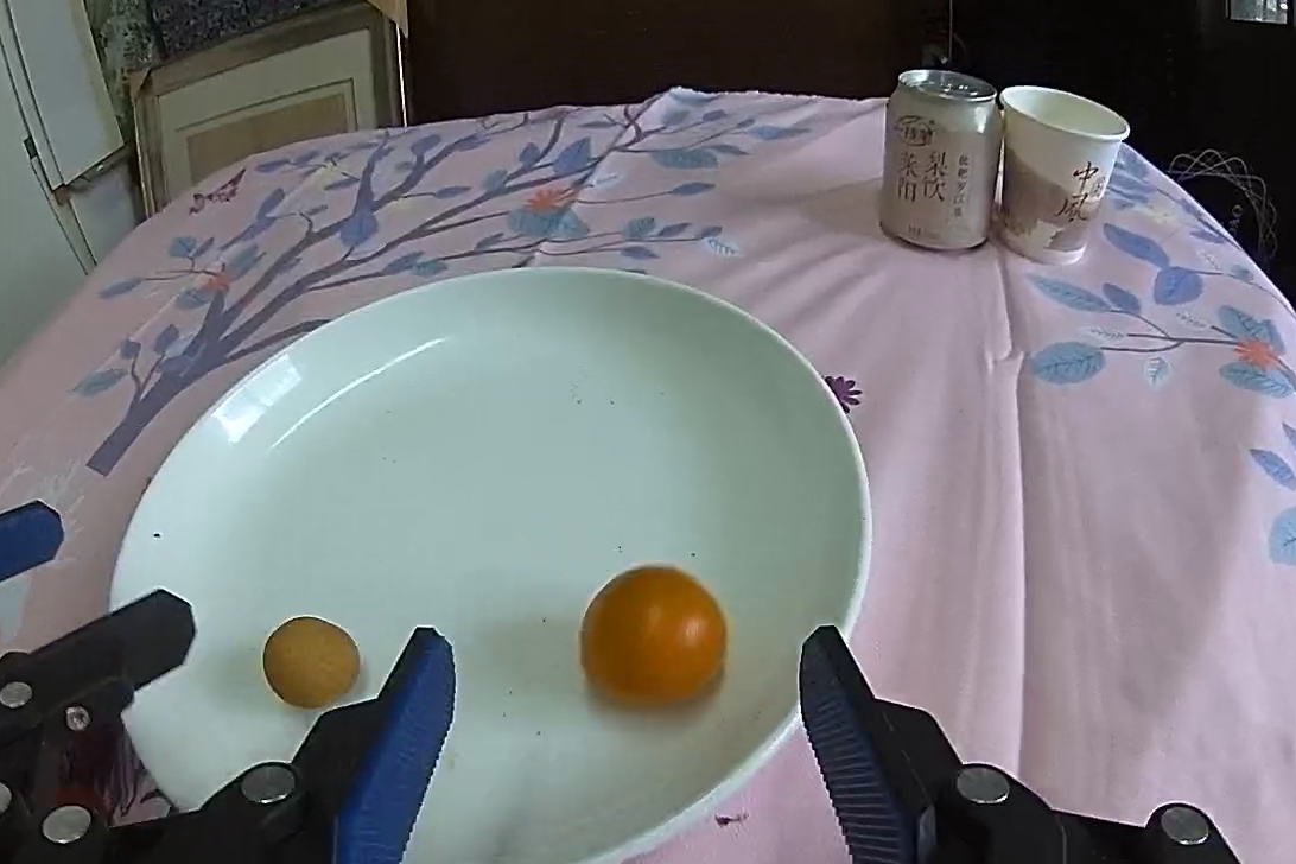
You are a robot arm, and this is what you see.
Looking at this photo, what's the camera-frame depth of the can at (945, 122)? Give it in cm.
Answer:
31.3
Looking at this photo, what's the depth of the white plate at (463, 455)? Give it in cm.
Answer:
27.7
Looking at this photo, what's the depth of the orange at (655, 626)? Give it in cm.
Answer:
17.7
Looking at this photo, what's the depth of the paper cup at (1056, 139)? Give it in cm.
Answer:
29.2
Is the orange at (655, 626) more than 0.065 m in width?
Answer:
No
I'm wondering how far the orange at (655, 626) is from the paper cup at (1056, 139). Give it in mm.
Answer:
306
